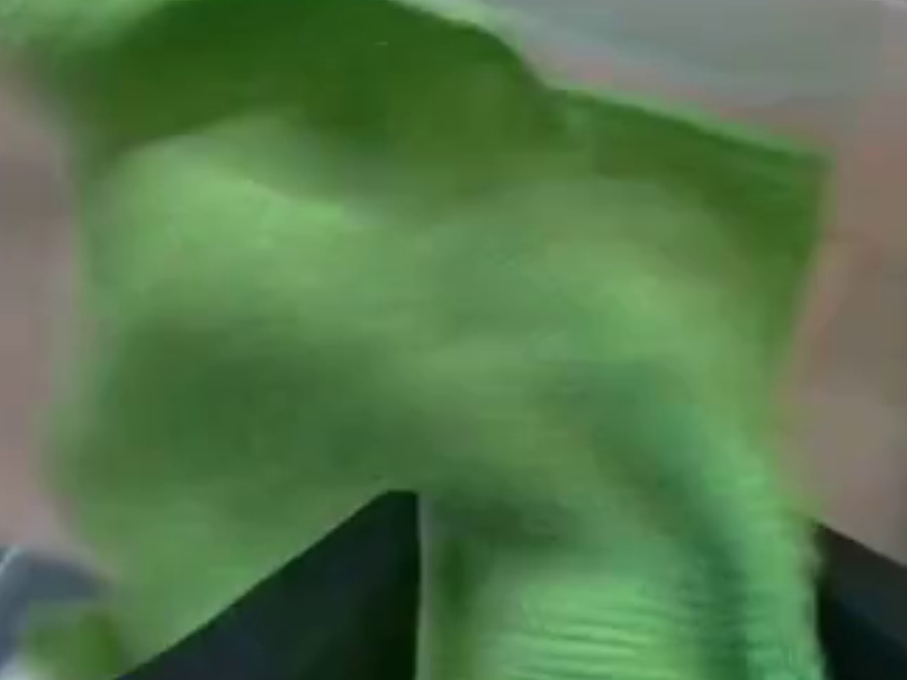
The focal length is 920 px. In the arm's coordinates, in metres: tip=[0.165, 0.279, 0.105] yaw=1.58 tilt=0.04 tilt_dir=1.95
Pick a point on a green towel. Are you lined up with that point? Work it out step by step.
Green towel: pixel (419, 347)
Going straight down, the gripper lands at: (584, 527)
Offset right in the picture ≈ -0.019 m
Offset up in the picture ≈ 0.019 m
Picture right, in the arm's axes = (cos(yaw), sin(yaw)) = (cos(1.58), sin(1.58)) = (-0.009, 1.000)
Picture up, in the arm's axes = (-sin(yaw), cos(yaw)) = (-1.000, -0.009)
Move = offset right × picture right + offset up × picture up = -0.019 × (-0.009, 1.000) + 0.019 × (-1.000, -0.009) = (-0.019, -0.019) m
New position = tip + move = (0.165, 0.279) + (-0.019, -0.019) = (0.146, 0.260) m
Distance to move = √((-0.019)² + (-0.019)²) = 0.027 m
Lined up (within 0.02 m)? 0.027 ≥ 0.02, so no
